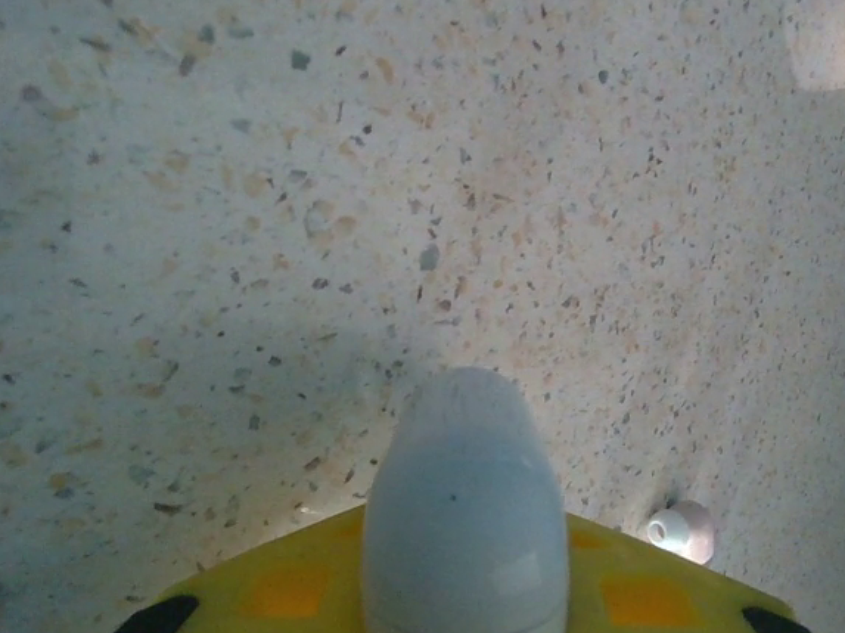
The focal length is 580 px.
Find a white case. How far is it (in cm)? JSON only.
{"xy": [465, 524], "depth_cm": 5.1}
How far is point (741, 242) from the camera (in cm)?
19.1
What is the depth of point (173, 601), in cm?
6.1
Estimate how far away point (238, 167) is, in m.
0.081
